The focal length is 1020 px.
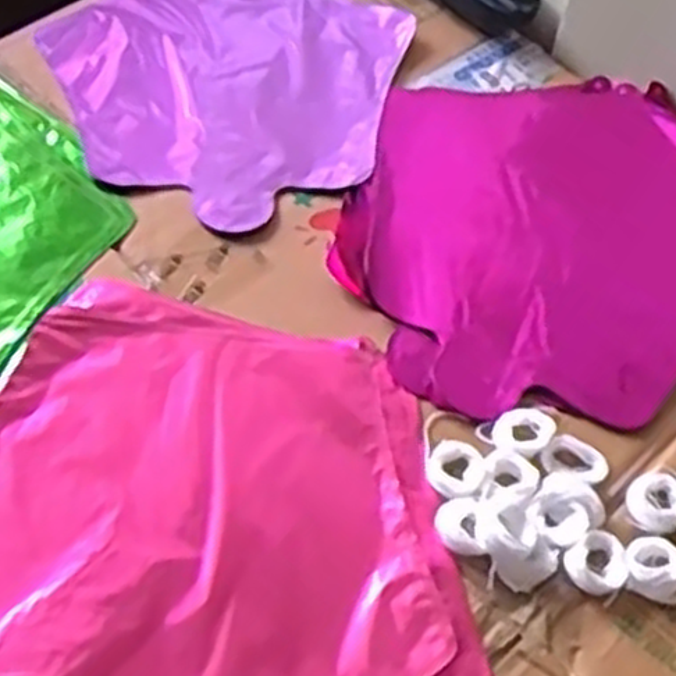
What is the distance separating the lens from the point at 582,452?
1.620 feet

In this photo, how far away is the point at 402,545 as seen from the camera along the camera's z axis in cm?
46.1

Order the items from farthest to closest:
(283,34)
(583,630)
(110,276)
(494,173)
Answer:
1. (283,34)
2. (494,173)
3. (110,276)
4. (583,630)

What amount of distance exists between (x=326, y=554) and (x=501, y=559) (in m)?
0.076

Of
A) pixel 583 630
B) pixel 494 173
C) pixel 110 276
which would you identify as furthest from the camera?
pixel 494 173

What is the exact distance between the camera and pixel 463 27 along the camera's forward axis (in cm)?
70.2

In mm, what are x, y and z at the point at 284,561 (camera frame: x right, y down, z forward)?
(-24, 97, 450)

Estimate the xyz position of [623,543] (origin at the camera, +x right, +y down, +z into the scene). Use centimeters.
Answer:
(12.6, 9.0, 46.6)

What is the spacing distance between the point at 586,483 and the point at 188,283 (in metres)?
0.224

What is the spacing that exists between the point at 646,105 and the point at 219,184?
0.282m

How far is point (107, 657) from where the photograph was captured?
0.424m

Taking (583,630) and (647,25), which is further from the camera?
(647,25)

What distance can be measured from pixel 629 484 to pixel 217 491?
0.191 meters

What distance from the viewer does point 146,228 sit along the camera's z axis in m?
0.559

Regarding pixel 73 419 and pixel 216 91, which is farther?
pixel 216 91

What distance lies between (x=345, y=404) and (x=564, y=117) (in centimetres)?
27.3

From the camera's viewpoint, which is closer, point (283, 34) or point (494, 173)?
point (494, 173)

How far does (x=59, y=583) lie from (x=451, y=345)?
0.223m

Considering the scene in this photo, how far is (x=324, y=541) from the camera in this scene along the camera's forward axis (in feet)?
1.498

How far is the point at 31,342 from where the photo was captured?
50.5 centimetres

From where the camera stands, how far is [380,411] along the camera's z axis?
19.72 inches

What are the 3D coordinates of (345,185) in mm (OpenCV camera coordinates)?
(4, -88, 586)

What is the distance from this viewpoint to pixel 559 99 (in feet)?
2.190
